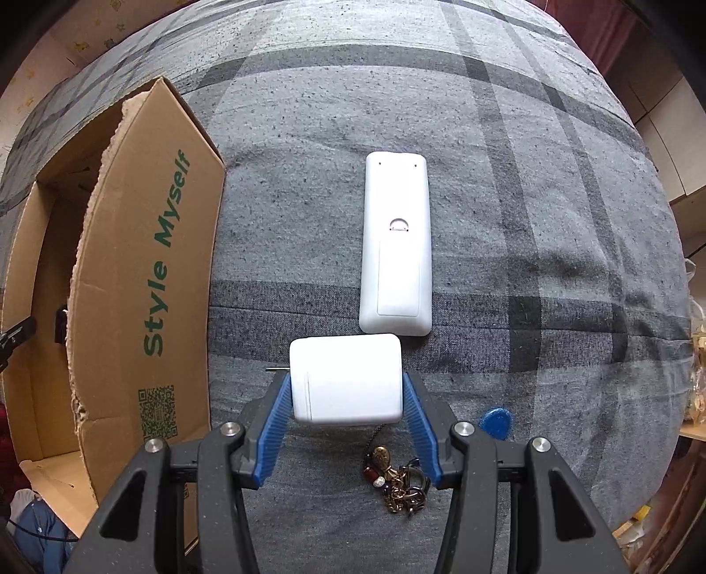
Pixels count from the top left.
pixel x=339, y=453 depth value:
0.163 meters
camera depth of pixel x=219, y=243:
0.184 meters
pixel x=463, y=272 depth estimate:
0.171 meters
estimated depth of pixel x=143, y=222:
0.106 meters
